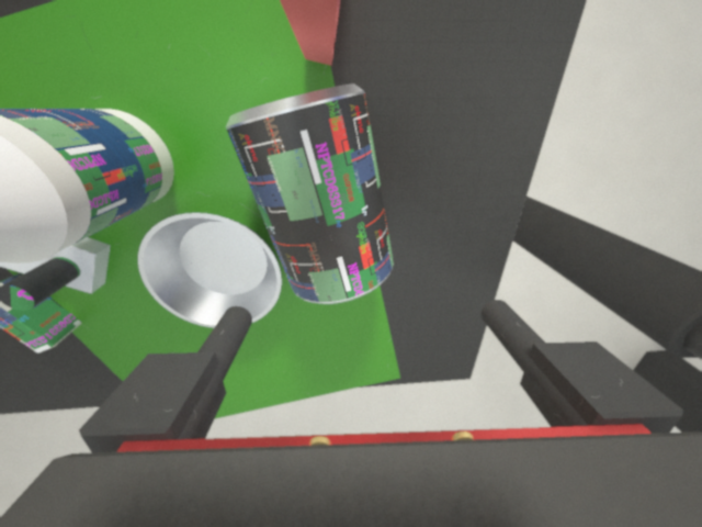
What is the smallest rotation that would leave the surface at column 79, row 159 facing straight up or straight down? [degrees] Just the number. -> 90
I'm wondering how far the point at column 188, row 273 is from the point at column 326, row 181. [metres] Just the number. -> 0.160
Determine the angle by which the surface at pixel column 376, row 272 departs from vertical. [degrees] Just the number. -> 52
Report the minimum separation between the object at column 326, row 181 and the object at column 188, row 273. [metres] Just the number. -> 0.007
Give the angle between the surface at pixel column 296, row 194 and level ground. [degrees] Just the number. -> 11
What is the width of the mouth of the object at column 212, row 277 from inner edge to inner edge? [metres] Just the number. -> 0.091
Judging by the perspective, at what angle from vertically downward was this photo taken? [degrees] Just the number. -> 30
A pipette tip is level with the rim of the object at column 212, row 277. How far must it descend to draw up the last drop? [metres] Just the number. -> 0.025
